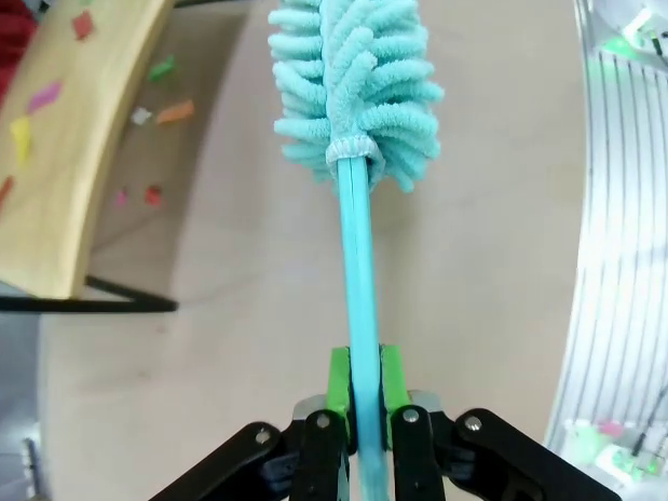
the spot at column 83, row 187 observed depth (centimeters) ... 23.8
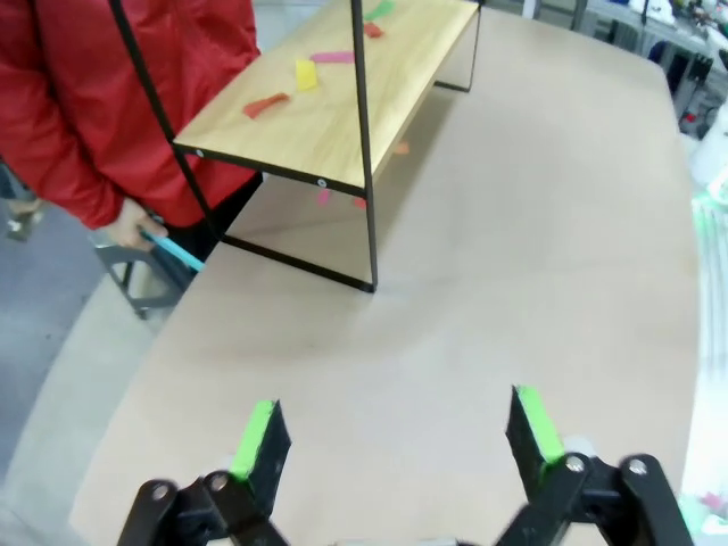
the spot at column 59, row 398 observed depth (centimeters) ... 124.4
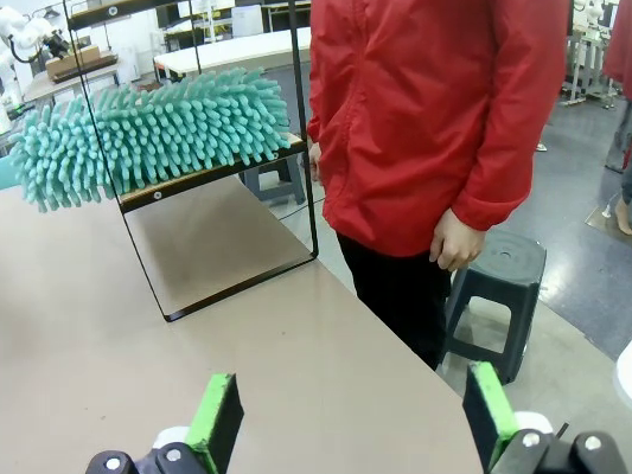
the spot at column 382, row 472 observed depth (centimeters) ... 31.2
